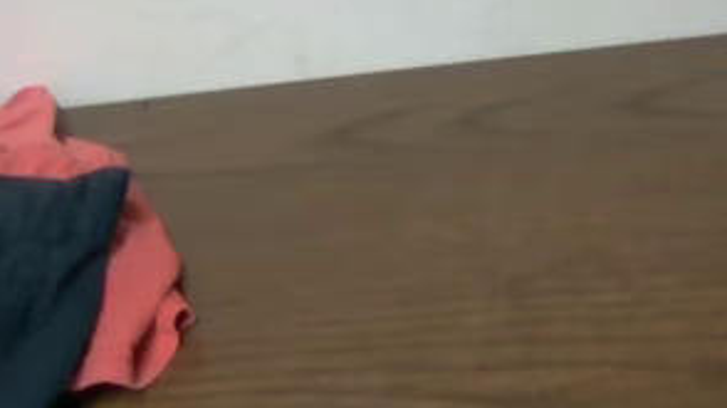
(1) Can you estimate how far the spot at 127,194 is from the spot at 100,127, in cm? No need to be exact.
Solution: 19 cm
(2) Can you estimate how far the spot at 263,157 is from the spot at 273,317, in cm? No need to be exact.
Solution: 16 cm
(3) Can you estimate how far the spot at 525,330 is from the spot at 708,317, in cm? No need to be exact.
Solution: 8 cm
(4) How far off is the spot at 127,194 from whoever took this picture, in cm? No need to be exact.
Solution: 44 cm
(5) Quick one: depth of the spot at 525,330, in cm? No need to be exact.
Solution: 36 cm
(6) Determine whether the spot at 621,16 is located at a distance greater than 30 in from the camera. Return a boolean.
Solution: False
